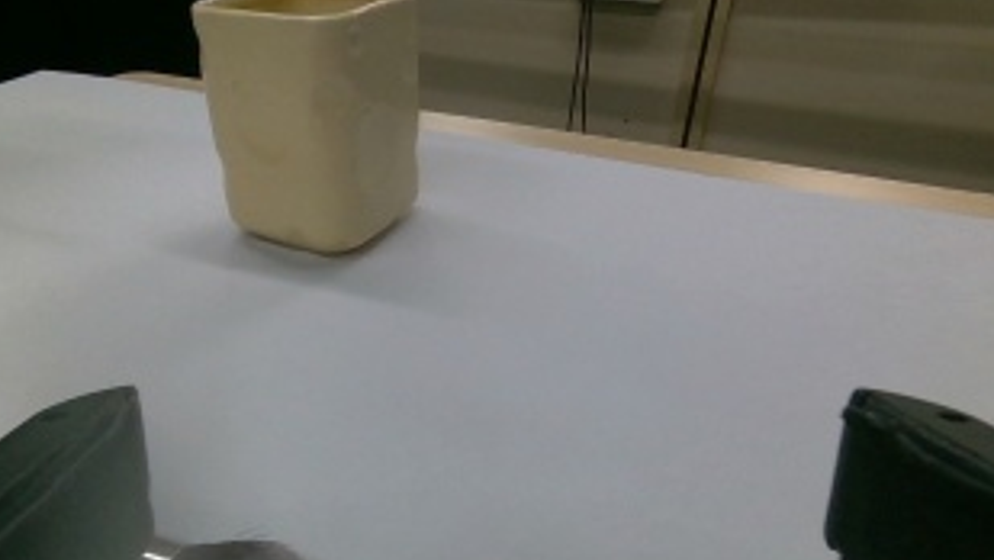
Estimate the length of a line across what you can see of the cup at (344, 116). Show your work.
Actual span ≈ 9.8 cm
Edge pixels: (210, 120), (419, 114)
Apparent span = sqrt((419 - 210)^2 + (120 - 114)^2) = 209 px
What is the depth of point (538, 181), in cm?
41.2
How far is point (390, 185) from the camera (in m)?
0.340
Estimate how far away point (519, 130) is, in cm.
55.1
